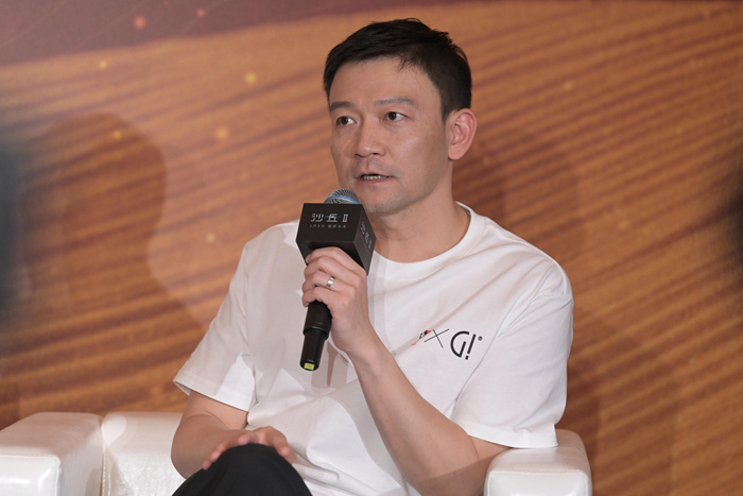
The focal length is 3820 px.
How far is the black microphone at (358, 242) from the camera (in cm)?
463.0
